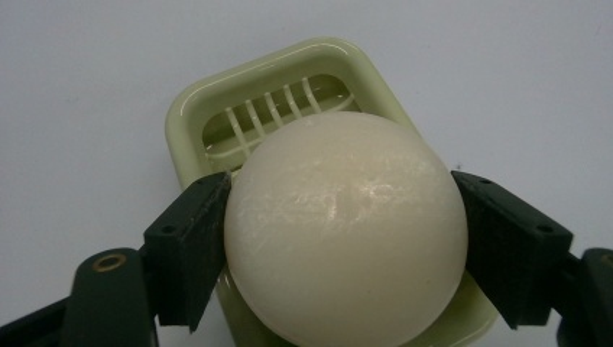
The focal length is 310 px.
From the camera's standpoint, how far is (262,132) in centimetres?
13.3

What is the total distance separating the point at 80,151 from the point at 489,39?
217 millimetres

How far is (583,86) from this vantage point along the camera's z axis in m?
0.16

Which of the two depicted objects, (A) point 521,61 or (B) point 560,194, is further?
(A) point 521,61

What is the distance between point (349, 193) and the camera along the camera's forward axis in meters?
0.07

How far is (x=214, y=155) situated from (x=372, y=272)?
0.08m

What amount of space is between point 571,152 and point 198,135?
0.17m

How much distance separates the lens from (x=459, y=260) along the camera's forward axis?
0.253ft

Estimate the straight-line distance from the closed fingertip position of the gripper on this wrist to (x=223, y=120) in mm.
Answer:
58

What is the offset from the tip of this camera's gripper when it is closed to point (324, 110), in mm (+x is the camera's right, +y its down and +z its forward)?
(-2, -35, 25)

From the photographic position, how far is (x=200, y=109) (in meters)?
0.12

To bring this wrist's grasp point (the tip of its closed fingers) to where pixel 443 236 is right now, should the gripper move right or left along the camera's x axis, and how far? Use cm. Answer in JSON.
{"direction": "right", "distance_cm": 2.3}

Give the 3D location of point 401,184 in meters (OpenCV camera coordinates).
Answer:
(0.022, 0.002, 0.074)

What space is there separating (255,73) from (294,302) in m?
0.09

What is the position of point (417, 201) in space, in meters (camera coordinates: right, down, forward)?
(0.026, 0.007, 0.074)

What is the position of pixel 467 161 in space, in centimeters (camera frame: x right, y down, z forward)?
(7.4, -0.6, 14.4)

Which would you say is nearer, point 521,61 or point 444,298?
point 444,298

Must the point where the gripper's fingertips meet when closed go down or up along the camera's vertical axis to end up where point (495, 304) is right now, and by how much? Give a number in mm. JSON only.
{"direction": "down", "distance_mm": 25}

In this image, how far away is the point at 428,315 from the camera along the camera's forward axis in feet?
0.24

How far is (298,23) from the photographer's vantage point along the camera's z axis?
0.17 meters

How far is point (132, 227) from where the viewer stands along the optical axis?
0.14 metres

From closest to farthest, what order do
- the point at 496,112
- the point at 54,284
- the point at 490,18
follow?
the point at 54,284
the point at 496,112
the point at 490,18

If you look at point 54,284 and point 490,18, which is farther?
point 490,18

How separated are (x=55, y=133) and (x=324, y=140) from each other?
0.15 meters

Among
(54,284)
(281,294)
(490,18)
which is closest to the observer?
(281,294)

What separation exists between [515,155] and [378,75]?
0.08m

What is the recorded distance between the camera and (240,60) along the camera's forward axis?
166 millimetres
